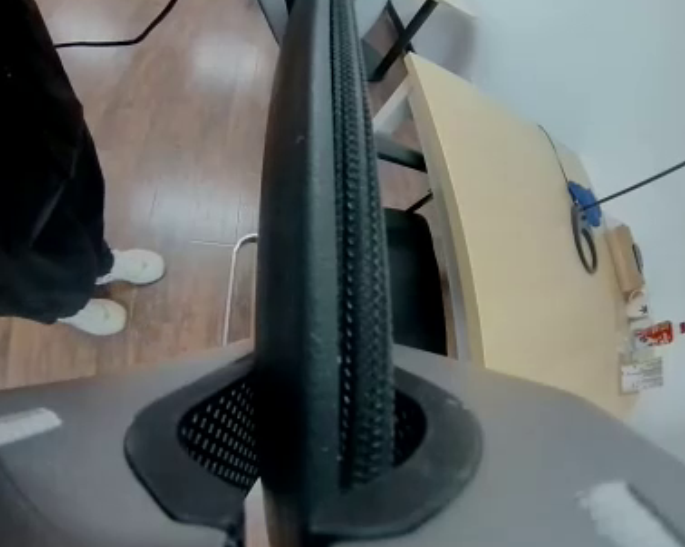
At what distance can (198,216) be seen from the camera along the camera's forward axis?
0.955 metres

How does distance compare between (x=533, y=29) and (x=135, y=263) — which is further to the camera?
(x=533, y=29)

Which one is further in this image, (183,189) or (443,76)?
(183,189)

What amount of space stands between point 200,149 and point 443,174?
101.8cm

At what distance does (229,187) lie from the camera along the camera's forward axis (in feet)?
3.380

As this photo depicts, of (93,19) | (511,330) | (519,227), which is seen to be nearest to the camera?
(511,330)

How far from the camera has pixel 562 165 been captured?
0.793 metres

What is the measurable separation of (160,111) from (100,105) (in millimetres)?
291

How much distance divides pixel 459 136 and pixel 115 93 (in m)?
1.427

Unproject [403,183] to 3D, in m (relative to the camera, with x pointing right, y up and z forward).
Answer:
(0.370, 0.518, 1.551)

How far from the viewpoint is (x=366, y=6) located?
0.096m

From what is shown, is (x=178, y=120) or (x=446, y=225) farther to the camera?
(x=178, y=120)

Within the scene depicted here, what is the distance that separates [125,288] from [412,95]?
1.076 meters

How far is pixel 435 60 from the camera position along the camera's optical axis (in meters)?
1.703

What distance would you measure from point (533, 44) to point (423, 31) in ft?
3.832

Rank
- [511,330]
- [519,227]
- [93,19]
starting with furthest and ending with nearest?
[93,19] > [519,227] > [511,330]

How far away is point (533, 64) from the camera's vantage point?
1074mm

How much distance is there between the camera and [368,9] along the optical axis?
98mm

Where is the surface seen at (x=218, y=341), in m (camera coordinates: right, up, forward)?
(-0.430, -0.256, 0.931)

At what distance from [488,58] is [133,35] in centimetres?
219.4

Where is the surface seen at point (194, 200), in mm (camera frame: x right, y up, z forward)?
(-585, 270, 956)

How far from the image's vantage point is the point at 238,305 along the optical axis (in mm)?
984

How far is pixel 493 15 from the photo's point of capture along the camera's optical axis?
3.860 ft
